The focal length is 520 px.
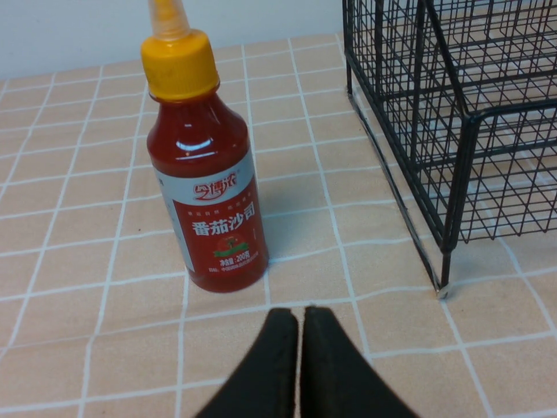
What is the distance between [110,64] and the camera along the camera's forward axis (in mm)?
579

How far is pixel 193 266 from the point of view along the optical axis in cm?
30.5

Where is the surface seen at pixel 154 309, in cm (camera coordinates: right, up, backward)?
(-7.3, -5.9, -31.2)

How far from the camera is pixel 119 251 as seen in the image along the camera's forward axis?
353 millimetres

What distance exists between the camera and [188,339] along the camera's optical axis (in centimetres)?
29.2

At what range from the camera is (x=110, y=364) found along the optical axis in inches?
11.22

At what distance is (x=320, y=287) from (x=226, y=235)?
0.069m

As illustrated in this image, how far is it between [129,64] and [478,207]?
15.78 inches

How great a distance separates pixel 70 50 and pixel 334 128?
312mm

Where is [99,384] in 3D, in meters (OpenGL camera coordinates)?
(-0.093, -0.092, -0.276)

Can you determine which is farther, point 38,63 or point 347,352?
point 38,63

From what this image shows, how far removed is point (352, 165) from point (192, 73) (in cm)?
20.3

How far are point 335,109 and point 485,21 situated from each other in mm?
220

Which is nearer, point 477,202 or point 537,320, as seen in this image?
point 537,320

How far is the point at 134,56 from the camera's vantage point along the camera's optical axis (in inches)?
22.89

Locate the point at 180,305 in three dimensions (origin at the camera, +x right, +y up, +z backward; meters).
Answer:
(-0.058, -0.057, -0.312)

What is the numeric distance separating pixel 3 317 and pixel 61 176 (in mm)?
144

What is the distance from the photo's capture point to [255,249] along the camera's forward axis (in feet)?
0.996

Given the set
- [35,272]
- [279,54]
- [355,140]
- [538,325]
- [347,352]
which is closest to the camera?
[347,352]

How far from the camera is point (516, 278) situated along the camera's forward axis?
303 mm

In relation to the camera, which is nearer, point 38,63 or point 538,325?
point 538,325

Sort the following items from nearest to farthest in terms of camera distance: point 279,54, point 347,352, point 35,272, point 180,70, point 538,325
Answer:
1. point 347,352
2. point 180,70
3. point 538,325
4. point 35,272
5. point 279,54

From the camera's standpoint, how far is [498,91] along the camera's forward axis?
45.4cm
